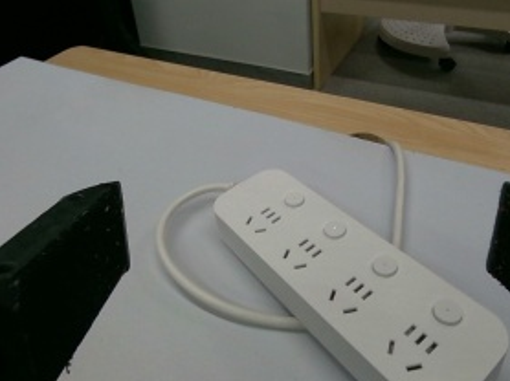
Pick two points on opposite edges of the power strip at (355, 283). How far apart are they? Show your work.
True size: about 7.4 cm
Endpoints: (317, 340), (385, 240)
Size in pixels = sqrt((385 - 317)^2 + (340 - 240)^2) = 121 px
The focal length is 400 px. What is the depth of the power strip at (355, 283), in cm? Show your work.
Distance from the camera = focal length * true size / size in pixels = 400 * 7.4 / 121 = 24.5 cm
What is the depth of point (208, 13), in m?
1.715
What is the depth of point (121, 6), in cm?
151.0
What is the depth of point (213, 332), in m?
0.258
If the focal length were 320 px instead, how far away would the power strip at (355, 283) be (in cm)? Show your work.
Distance from the camera = focal length * true size / size in pixels = 320 * 7.4 / 121 = 19.6 cm
